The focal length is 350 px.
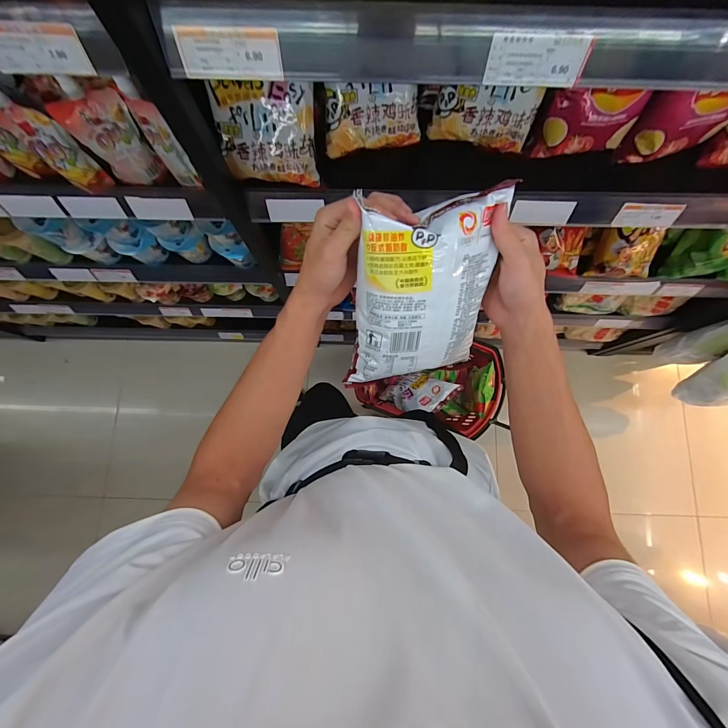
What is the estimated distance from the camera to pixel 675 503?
1.344 m

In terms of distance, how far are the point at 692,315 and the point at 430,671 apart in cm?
124.4

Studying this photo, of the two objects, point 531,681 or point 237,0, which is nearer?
point 531,681

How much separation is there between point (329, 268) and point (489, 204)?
0.164 m

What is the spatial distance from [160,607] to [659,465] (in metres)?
1.774

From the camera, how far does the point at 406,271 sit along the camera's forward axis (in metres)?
0.316

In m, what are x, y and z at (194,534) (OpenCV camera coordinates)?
(-0.131, 0.132, 0.268)

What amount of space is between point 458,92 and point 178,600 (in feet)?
2.089

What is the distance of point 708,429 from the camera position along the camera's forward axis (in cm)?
137.6

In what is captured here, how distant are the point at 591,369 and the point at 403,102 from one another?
52.29 inches

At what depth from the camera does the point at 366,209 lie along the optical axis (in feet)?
0.957

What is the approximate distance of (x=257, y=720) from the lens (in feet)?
0.461

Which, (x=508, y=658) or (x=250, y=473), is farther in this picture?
(x=250, y=473)

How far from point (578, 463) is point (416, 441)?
0.624ft

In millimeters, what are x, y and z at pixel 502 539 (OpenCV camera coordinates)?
(108, 137, 269)

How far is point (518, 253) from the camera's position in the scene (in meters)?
0.338

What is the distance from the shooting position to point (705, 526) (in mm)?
1307

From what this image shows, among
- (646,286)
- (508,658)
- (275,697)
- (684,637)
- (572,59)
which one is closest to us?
(275,697)

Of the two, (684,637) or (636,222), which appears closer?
(684,637)

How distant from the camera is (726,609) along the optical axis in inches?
48.59

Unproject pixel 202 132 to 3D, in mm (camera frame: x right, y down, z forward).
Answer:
(-195, -280, 418)

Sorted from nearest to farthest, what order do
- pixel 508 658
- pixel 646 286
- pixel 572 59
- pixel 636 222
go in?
pixel 508 658
pixel 572 59
pixel 636 222
pixel 646 286

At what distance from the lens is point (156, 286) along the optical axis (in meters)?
0.977
